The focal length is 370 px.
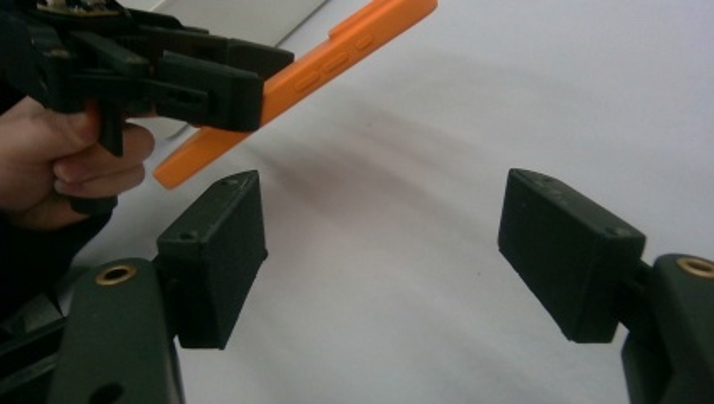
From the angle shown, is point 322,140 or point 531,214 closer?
point 531,214

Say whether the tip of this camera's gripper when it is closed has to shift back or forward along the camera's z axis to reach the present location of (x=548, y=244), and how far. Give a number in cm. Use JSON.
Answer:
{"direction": "back", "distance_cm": 3.5}

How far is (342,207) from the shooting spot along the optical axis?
0.769 feet

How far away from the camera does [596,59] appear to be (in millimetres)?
227

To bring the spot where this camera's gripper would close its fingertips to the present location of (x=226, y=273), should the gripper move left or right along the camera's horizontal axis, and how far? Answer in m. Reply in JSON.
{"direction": "left", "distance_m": 0.038}

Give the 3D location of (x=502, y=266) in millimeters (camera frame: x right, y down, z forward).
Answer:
(72, 31, 179)

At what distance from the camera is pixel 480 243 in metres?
0.189

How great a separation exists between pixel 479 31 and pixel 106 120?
10.20 inches

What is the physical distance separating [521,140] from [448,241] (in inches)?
3.04

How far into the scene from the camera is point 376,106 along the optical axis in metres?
0.276

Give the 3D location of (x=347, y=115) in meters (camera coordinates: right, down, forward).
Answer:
(-0.006, -0.068, 0.284)

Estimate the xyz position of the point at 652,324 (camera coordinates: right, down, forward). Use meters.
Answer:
(0.049, 0.020, 0.059)

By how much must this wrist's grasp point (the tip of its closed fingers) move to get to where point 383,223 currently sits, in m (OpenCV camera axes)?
(0.007, 0.004, 0.105)

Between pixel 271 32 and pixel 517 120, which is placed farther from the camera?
pixel 271 32

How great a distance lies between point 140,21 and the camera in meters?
0.203

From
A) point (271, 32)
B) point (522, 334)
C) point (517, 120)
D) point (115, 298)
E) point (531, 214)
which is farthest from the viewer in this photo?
point (271, 32)

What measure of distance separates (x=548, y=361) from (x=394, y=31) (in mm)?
150

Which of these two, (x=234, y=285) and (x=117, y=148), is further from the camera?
(x=117, y=148)

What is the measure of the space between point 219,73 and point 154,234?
0.202m

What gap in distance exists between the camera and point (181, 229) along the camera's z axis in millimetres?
76

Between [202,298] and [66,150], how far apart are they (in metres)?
0.176

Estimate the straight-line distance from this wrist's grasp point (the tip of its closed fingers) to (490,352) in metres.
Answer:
0.089

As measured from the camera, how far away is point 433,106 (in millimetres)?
255

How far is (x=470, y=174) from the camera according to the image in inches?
8.45

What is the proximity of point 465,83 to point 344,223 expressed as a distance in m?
0.132

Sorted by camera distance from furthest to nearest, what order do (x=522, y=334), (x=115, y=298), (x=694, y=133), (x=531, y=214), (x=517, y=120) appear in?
(x=517, y=120)
(x=694, y=133)
(x=522, y=334)
(x=531, y=214)
(x=115, y=298)

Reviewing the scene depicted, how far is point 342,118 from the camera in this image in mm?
283
